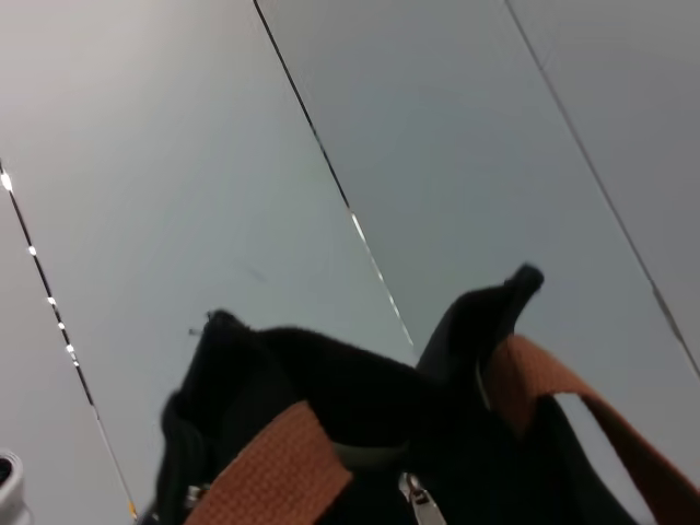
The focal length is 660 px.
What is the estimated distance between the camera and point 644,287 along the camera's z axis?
624 mm

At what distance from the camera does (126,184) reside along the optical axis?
0.87m

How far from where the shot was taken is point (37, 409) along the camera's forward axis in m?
0.75

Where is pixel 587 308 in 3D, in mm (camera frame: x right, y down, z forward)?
(236, 46, 683)

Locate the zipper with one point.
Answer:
[417,499]

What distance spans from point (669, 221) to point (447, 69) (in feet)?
0.97

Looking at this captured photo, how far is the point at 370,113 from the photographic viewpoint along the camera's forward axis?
2.890ft

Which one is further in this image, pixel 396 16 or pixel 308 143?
pixel 308 143

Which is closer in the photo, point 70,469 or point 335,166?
point 70,469

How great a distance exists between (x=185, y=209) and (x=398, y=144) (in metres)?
0.30

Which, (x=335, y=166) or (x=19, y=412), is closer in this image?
(x=19, y=412)

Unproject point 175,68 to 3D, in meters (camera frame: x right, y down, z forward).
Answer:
(-0.257, -0.277, 0.943)

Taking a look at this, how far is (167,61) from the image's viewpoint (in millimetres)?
942

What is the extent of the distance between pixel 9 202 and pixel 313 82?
1.419ft

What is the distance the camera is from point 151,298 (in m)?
0.84

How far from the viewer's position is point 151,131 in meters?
0.90

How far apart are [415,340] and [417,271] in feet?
0.38

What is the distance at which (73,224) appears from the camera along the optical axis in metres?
0.83
